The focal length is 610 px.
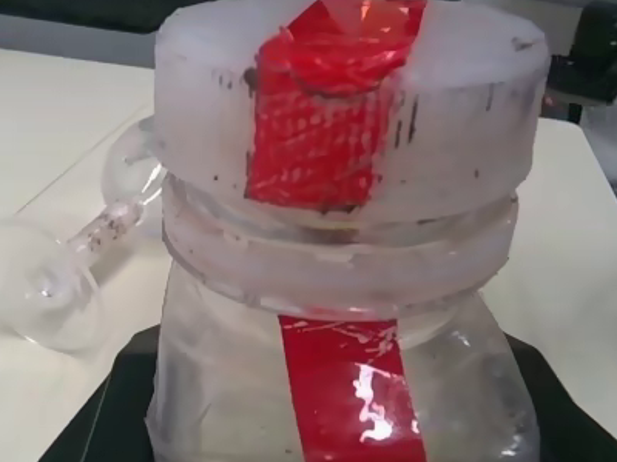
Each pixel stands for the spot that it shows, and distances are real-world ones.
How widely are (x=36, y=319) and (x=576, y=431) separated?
0.938 feet

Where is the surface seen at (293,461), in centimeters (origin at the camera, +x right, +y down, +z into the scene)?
(-0.1, 2.2, 5.6)

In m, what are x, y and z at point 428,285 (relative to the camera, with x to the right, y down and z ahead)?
(0.012, 0.005, 0.061)

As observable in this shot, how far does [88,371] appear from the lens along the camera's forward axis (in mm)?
274

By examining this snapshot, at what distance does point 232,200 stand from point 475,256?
0.081 ft

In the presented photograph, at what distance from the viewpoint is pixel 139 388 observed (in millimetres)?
66

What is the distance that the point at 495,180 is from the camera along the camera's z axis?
0.060 meters

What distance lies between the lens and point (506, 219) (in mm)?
64

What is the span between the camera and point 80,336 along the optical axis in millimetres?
292

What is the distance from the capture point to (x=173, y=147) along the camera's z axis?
0.060 meters

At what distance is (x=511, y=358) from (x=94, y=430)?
45 millimetres

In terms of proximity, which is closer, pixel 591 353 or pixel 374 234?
pixel 374 234

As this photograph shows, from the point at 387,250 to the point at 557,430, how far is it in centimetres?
2.6

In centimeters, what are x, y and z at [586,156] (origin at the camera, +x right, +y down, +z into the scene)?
(26.8, -7.1, 62.1)

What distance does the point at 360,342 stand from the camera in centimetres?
6.1

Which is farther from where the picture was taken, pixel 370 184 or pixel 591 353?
pixel 591 353

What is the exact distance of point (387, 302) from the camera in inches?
2.37

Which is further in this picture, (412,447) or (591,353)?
(591,353)

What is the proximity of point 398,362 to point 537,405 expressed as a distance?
0.053ft

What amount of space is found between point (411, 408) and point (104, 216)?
0.308m

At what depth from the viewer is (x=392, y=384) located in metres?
0.060
